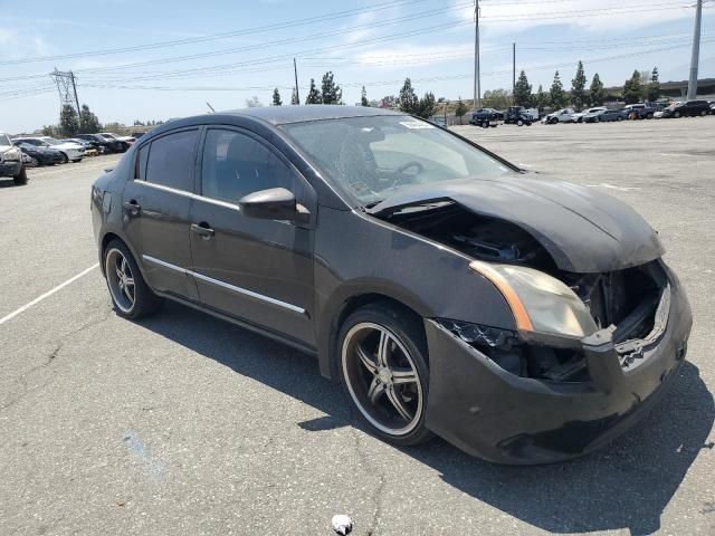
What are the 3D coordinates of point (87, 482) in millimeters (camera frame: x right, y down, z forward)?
(-1301, 1037, 2801)

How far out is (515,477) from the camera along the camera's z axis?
103 inches

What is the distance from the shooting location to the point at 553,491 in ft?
8.23

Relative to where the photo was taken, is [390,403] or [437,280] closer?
[437,280]

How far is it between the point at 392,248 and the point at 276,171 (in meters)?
1.04

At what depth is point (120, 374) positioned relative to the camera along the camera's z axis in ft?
13.1

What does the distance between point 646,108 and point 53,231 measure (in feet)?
194

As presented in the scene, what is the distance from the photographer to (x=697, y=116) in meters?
49.9

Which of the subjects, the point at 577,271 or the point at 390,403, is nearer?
the point at 577,271

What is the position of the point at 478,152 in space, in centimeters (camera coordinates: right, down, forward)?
(88, -84, 423)

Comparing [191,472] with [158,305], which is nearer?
[191,472]

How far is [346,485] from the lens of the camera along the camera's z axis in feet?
8.68

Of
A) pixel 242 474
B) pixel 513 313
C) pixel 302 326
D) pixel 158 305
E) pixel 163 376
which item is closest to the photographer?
pixel 513 313

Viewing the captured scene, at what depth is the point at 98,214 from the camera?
17.0 feet

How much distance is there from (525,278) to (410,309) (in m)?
0.55

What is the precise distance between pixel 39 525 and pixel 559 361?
91.8 inches

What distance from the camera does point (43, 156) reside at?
105 ft

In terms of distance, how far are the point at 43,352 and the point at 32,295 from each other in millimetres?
1870

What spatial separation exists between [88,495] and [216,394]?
39.9 inches

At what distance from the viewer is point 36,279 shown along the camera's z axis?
670 cm

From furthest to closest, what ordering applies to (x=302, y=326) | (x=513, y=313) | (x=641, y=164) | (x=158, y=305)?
(x=641, y=164) → (x=158, y=305) → (x=302, y=326) → (x=513, y=313)

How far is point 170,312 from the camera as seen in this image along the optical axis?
5.19 metres

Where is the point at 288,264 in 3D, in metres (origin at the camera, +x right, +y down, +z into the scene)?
(-0.39, -0.02, 3.26)
